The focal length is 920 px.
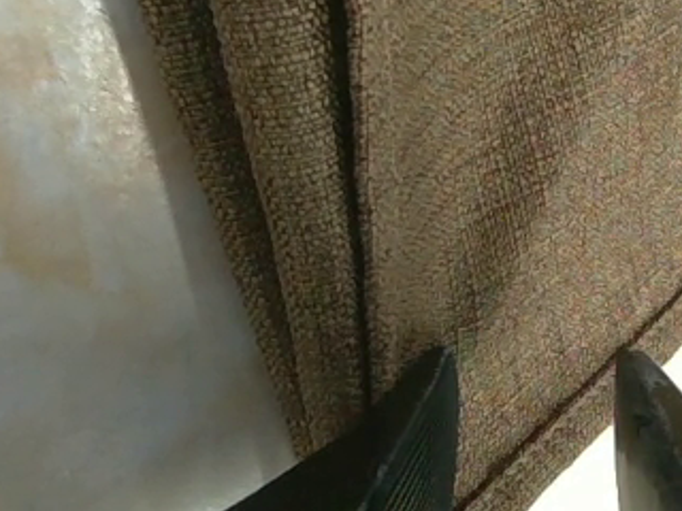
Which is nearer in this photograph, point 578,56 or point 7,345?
point 7,345

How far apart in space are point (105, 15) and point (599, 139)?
85 mm

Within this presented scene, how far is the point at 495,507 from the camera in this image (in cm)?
16.4

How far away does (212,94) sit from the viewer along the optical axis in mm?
112

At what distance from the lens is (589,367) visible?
0.569 feet

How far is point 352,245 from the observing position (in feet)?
0.412

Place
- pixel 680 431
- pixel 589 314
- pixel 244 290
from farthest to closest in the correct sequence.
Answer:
pixel 589 314 > pixel 244 290 > pixel 680 431

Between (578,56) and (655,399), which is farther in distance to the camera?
(578,56)

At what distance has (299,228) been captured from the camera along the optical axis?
120mm

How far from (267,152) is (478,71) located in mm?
37

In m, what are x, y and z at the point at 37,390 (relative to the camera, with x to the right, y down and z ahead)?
(-0.034, 0.016, 0.115)

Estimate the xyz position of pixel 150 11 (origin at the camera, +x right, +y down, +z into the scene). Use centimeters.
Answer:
(-2.0, -2.7, 10.7)

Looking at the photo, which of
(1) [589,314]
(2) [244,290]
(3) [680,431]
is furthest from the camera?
(1) [589,314]

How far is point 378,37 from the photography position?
11.8 centimetres

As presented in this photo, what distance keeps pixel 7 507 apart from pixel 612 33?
0.110 m

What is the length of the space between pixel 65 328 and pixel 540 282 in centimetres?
7.8

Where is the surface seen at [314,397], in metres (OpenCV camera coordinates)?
(-0.003, 0.020, 0.131)

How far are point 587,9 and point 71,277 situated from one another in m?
0.086

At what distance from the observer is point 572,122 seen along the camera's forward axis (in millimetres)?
148

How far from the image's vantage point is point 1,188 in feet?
0.346

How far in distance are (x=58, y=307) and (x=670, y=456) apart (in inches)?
2.77

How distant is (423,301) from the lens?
139mm

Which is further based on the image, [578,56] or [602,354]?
[602,354]
